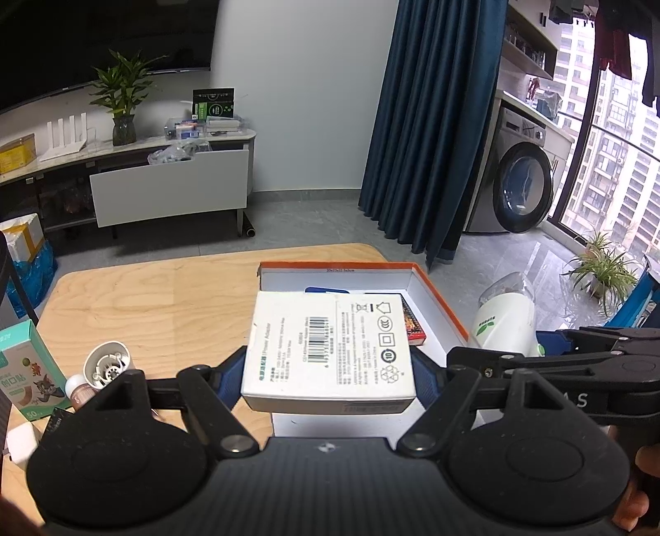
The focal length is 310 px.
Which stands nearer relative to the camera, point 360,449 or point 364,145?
point 360,449

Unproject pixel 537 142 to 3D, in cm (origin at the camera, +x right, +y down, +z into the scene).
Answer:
(136.3, -90.8, 151.6)

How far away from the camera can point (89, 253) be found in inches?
41.27

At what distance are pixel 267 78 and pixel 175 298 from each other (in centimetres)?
132.9

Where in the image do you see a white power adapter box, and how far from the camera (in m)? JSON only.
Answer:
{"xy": [330, 346], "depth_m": 0.135}

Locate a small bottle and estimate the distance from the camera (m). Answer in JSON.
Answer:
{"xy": [81, 390], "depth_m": 0.208}

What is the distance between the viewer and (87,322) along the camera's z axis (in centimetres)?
31.3

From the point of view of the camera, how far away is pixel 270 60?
1180mm

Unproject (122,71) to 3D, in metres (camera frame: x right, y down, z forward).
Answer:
(-0.792, -0.806, 0.763)

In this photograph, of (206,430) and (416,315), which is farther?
(416,315)

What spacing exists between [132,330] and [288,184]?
148.8cm

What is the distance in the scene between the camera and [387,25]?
1214mm

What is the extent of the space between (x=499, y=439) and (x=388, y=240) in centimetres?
149.0

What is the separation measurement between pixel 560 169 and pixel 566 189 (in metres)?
0.27

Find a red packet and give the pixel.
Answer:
[413,326]

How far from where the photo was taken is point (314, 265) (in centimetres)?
41.1

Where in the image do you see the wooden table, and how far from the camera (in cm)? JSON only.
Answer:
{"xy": [165, 297], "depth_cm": 38.2}

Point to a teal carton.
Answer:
[27,371]

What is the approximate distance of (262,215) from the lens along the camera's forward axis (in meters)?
1.53

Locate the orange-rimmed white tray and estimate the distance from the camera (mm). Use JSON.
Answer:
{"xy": [437, 297], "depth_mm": 397}

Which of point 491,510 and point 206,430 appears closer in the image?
point 491,510

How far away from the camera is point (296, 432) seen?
25.7 cm

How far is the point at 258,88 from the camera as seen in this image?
1.26 metres
